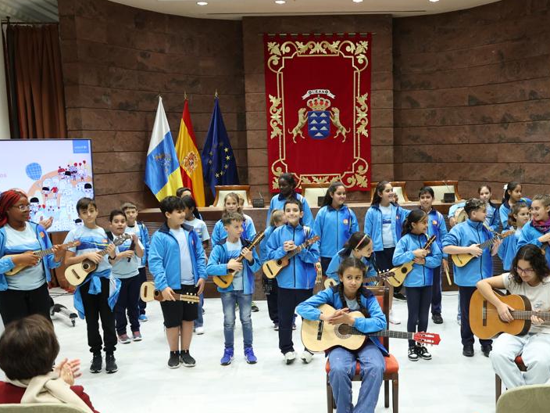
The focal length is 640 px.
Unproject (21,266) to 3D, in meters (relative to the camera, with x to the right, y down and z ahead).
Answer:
(-1.80, 0.43, 4.66)

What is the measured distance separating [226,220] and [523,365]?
2758 millimetres

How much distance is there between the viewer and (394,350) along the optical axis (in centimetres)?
590

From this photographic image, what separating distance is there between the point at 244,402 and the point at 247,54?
271 inches

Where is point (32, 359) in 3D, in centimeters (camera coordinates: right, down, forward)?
(-103, 65, 275)

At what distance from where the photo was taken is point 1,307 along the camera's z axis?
15.6ft

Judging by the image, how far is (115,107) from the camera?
9.44m

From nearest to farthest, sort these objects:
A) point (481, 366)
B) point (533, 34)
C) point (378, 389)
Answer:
1. point (378, 389)
2. point (481, 366)
3. point (533, 34)

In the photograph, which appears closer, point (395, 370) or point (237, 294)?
point (395, 370)

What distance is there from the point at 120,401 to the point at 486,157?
23.0ft

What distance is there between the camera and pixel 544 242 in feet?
17.9

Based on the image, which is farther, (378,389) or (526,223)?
(526,223)

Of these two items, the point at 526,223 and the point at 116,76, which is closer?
the point at 526,223

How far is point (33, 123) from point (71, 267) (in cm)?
462

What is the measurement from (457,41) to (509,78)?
1.17m

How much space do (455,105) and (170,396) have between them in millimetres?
7163

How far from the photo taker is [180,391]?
503 cm

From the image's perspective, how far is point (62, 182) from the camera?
734 cm

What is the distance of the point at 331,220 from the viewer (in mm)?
6578

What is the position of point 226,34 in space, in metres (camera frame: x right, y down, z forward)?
(-0.78, -2.82, 10.69)

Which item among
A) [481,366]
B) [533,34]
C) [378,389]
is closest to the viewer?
[378,389]

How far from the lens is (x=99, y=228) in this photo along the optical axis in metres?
5.84

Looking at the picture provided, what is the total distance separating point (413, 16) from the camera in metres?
10.5
